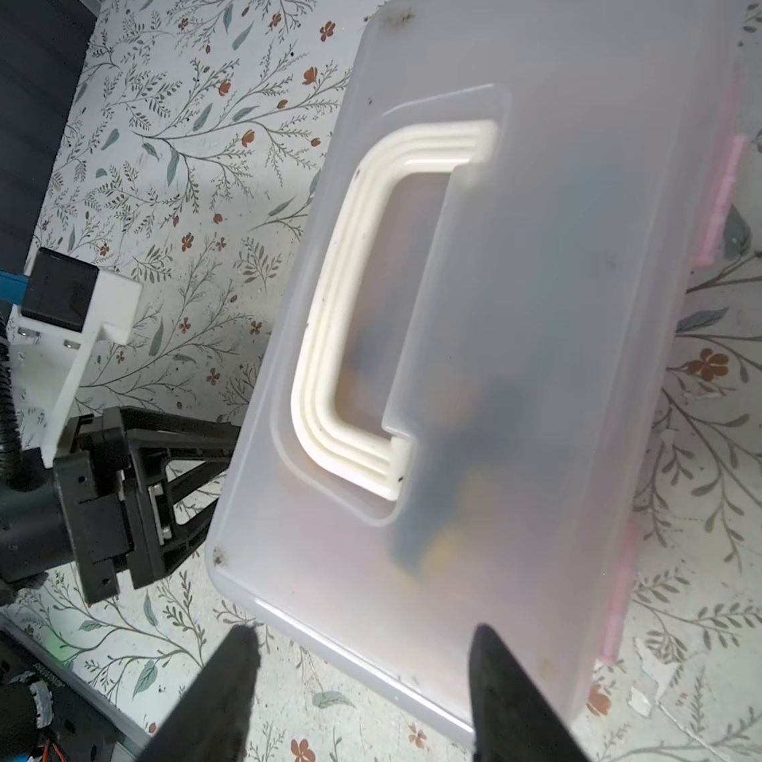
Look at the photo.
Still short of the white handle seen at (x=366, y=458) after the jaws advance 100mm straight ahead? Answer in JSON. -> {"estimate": false}
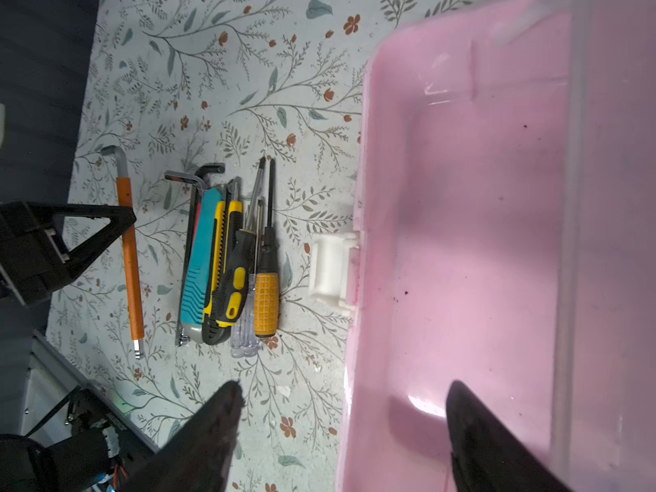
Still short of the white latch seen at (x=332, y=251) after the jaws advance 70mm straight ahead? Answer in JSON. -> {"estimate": true}
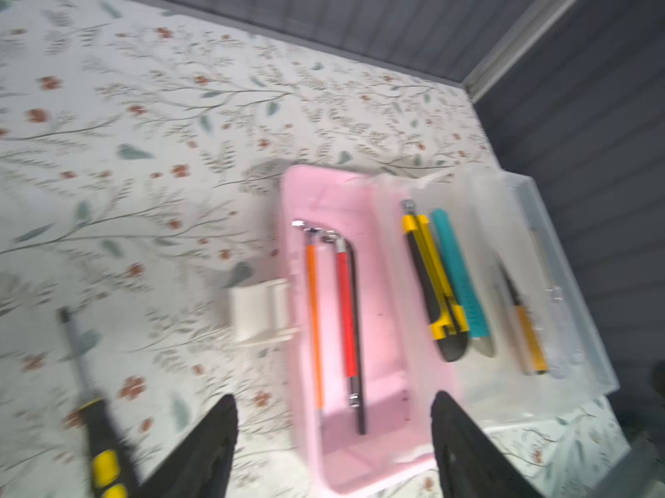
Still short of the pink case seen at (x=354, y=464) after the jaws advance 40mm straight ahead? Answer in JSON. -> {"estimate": true}
